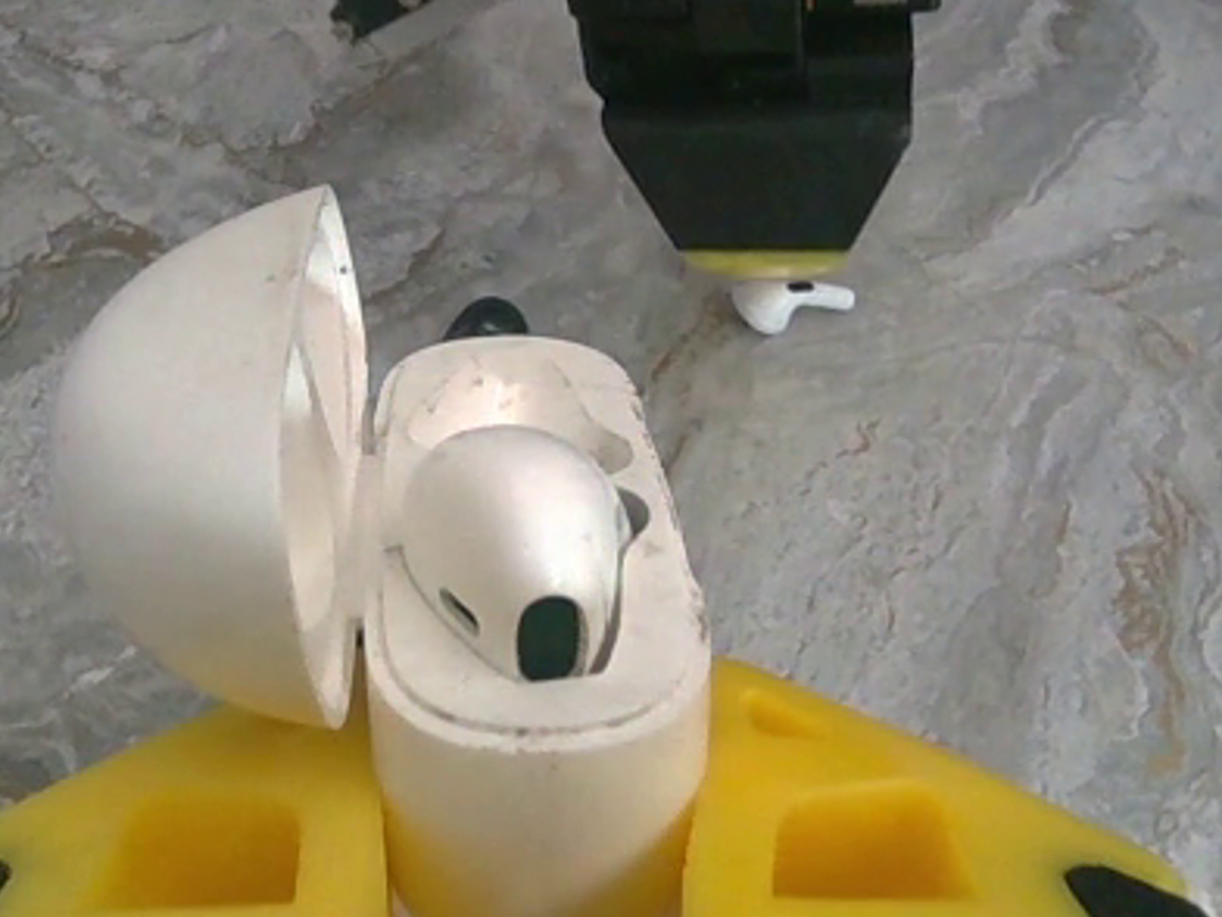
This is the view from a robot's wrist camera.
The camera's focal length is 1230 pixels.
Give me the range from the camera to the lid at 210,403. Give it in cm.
Maybe 6 cm.
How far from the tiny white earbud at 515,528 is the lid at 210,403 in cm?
Approximately 2 cm.
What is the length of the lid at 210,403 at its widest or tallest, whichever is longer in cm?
Around 3 cm, longest side.
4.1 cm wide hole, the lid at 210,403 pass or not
yes
